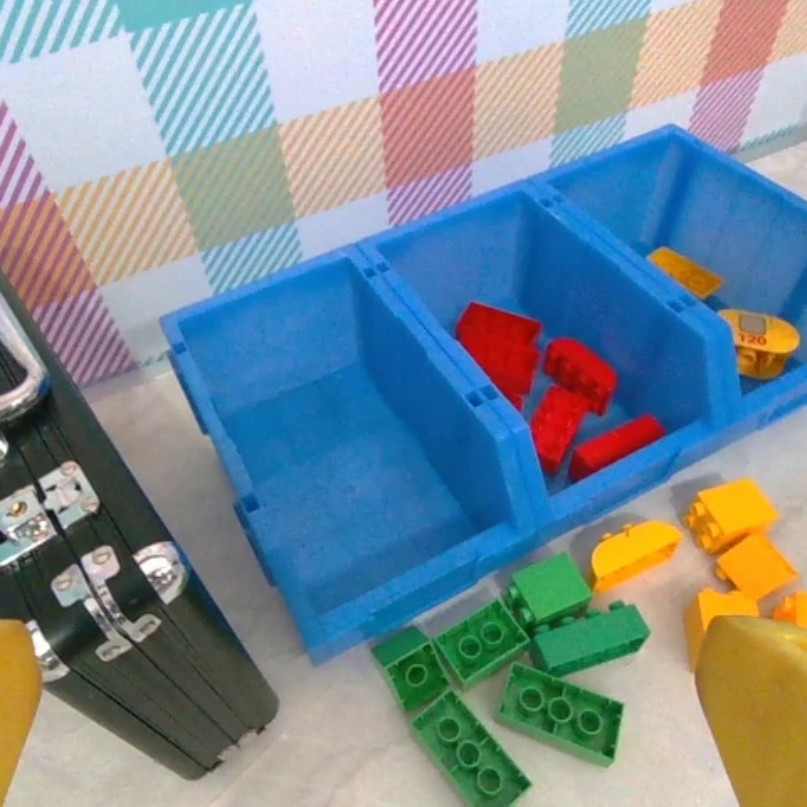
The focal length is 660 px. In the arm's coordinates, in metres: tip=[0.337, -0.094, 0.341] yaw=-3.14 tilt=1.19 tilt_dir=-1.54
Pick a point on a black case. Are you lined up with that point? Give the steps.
Black case: pixel (15, 505)
Where the gripper would land if lowered straight down: below the picture
Gap right in the picture: about -0.132 m
Gap up in the picture: about 0.094 m
Picture right, in the arm's axes = (cos(yaw), sin(yaw)) = (cos(-3.14), sin(-3.14)) = (-1.000, -0.002)
Picture up, in the arm's axes = (-sin(yaw), cos(yaw)) = (0.002, -1.000)
Move = gap right * picture right + gap up * picture up = -0.132 * (-1.000, -0.002) + 0.094 * (0.002, -1.000) = (0.132, -0.094) m
Target = tip + move = (0.337, -0.094) + (0.132, -0.094) = (0.469, -0.188) m
Length of the move = sqrt(0.132^2 + (-0.094)^2) = 0.162 m
Lined up (within 0.02 m)? 0.162 >= 0.02, so no
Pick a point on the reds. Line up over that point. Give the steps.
Reds: pixel (559, 424)
Where the gripper would land if lowered straight down: below the picture
Gap right in the picture: about 0.123 m
Gap up in the picture: about 0.276 m
Picture right, in the arm's axes = (cos(yaw), sin(yaw)) = (cos(-3.14), sin(-3.14)) = (-1.000, -0.002)
Picture up, in the arm's axes = (-sin(yaw), cos(yaw)) = (0.002, -1.000)
Move = gap right * picture right + gap up * picture up = 0.123 * (-1.000, -0.002) + 0.276 * (0.002, -1.000) = (-0.122, -0.276) m
Target = tip + move = (0.337, -0.094) + (-0.122, -0.276) = (0.215, -0.370) m
Length of the move = sqrt((-0.122)^2 + (-0.276)^2) = 0.302 m
Lined up before moving (within 0.02 m)? 0.302 >= 0.02, so no
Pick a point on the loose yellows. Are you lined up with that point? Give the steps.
Loose yellows: pixel (742, 537)
Where the gripper would land if lowered straight down: below the picture
Gap right in the picture: about 0.223 m
Gap up in the picture: about 0.182 m
Picture right, in the arm's axes = (cos(yaw), sin(yaw)) = (cos(-3.14), sin(-3.14)) = (-1.000, -0.002)
Picture up, in the arm's axes = (-sin(yaw), cos(yaw)) = (0.002, -1.000)
Move = gap right * picture right + gap up * picture up = 0.223 * (-1.000, -0.002) + 0.182 * (0.002, -1.000) = (-0.223, -0.182) m
Target = tip + move = (0.337, -0.094) + (-0.223, -0.182) = (0.114, -0.276) m
Length of the move = sqrt((-0.223)^2 + (-0.182)^2) = 0.288 m
Lined up (within 0.02 m)? 0.288 >= 0.02, so no
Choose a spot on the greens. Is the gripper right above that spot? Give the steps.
Greens: pixel (559, 713)
Where the gripper would land if lowered straight down: below the picture
Gap right in the picture: about 0.087 m
Gap up in the picture: about 0.081 m
Picture right, in the arm's axes = (cos(yaw), sin(yaw)) = (cos(-3.14), sin(-3.14)) = (-1.000, -0.002)
Picture up, in the arm's axes = (-sin(yaw), cos(yaw)) = (0.002, -1.000)
Move = gap right * picture right + gap up * picture up = 0.087 * (-1.000, -0.002) + 0.081 * (0.002, -1.000) = (-0.087, -0.081) m
Target = tip + move = (0.337, -0.094) + (-0.087, -0.081) = (0.250, -0.175) m
Length of the move = sqrt((-0.087)^2 + (-0.081)^2) = 0.119 m
Lined up (within 0.02 m)? 0.119 >= 0.02, so no
